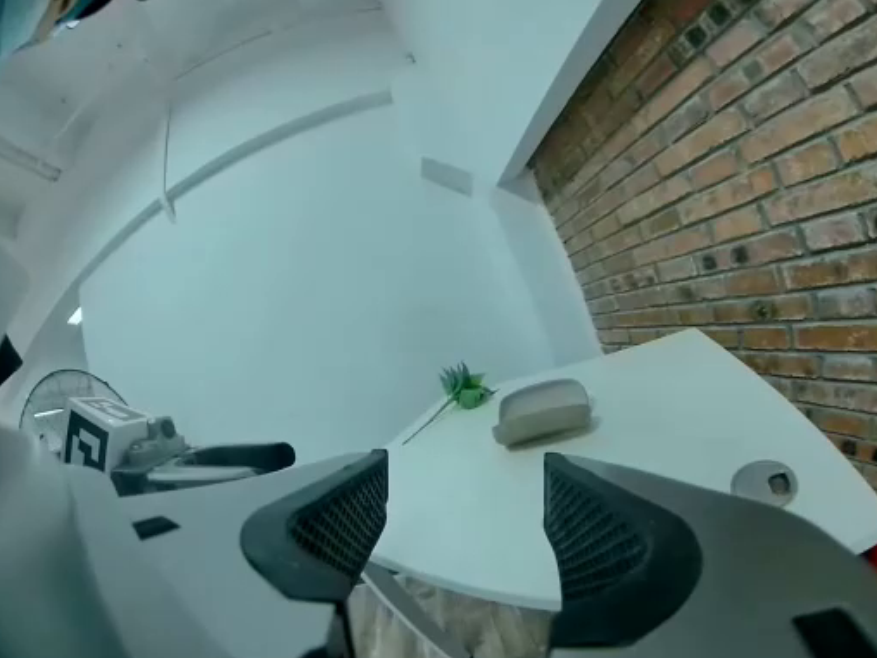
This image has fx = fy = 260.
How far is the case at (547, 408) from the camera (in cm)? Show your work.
Actual size ≈ 14.9 cm
Opposite edges: (498, 421), (587, 399)
Size in the image = √((587 - 498)² + (421 - 399)²) = 92 px
Depth = focal length × actual size / size in the image = 260 × 14.9 / 92 = 42.1 cm
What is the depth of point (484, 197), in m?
0.943
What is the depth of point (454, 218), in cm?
102.4
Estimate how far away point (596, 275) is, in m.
0.807
